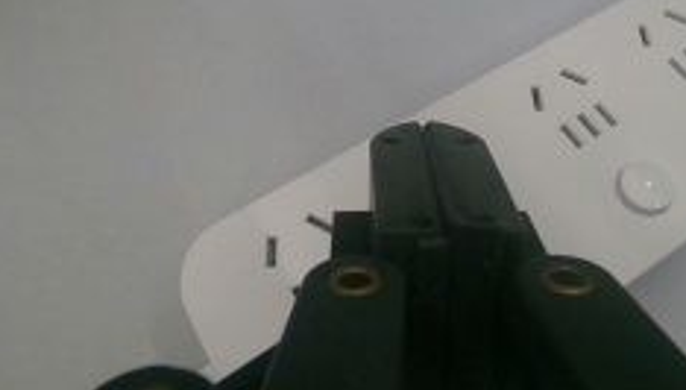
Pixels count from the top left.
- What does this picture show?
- It shows a black robotic gripper in front of a white power strip on a plain grey surface.
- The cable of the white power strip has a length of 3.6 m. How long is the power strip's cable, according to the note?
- 3.6 m
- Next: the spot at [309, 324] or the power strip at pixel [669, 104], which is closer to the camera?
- the spot at [309, 324]
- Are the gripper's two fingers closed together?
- Yes, they are.
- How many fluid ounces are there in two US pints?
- Two US pints make 32 US fluid ounces.
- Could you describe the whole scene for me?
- A black two-fingered gripper, with its fingers closed together, reaches in from the bottom of the view. Beyond it, a white power strip with dark socket slots and a round white button lies at an angle across a plain pale grey surface. The picture is rather dim and slightly blurry.
